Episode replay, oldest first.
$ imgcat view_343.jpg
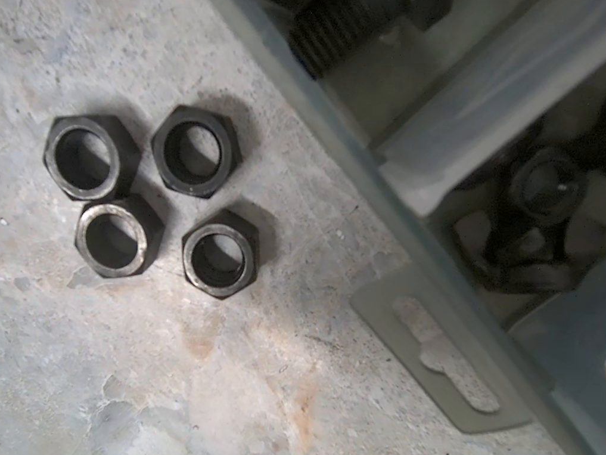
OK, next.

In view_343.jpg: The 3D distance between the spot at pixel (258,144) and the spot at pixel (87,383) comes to 97 mm.
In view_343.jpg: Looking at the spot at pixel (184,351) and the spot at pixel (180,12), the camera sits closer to the spot at pixel (180,12).
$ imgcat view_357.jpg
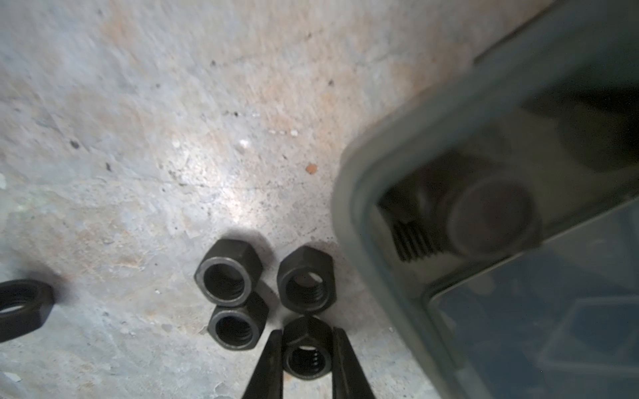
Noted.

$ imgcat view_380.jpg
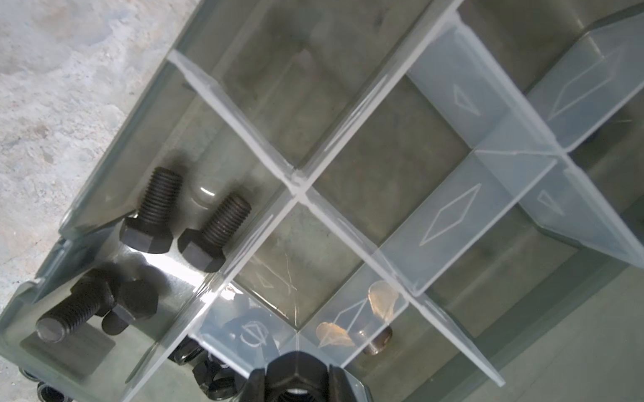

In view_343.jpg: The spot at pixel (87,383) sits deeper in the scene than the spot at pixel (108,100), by 20 mm.
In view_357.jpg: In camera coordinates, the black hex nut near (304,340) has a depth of 85 mm.
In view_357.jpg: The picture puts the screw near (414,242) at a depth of 66 mm.
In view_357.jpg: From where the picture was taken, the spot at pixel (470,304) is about 90 mm away.
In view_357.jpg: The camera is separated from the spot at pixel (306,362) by 91 mm.
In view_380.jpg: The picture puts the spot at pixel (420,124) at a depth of 161 mm.
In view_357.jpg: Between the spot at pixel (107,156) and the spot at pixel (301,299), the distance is 85 mm.
